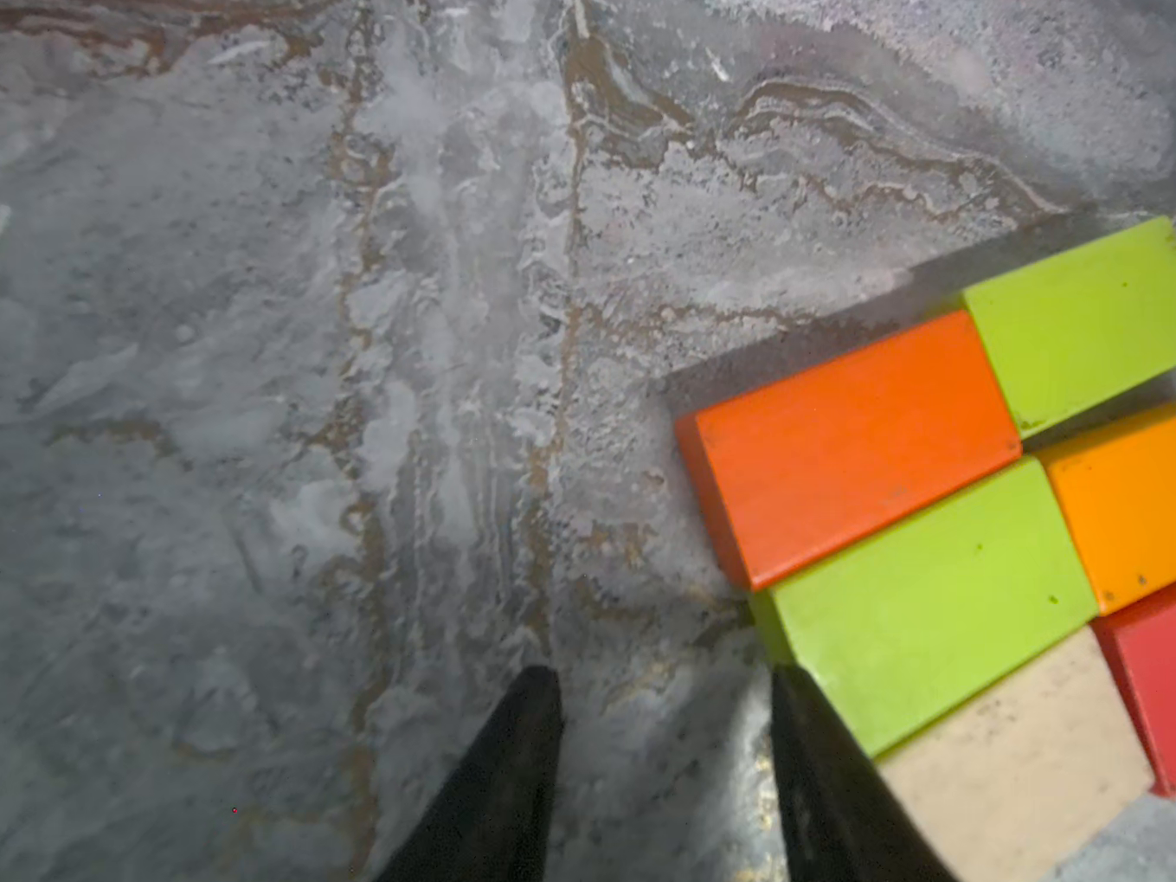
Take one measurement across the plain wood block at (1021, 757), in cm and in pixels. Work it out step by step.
True span ≈ 2.9 cm
Endpoints: (980, 694), (1080, 846)
Span in the image = √((1080 − 980)² + (846 − 694)²) = 182 px
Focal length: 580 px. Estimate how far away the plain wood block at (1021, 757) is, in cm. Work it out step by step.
Distance from the camera = focal length × true span / span in the image = 580 × 2.9 / 182 = 9.2 cm
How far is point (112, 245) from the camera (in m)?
0.091
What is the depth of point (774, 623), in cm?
9.3
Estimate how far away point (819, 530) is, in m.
0.094
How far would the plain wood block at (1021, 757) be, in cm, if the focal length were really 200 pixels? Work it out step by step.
Distance from the camera = focal length × true span / span in the image = 200 × 2.9 / 182 = 3.2 cm
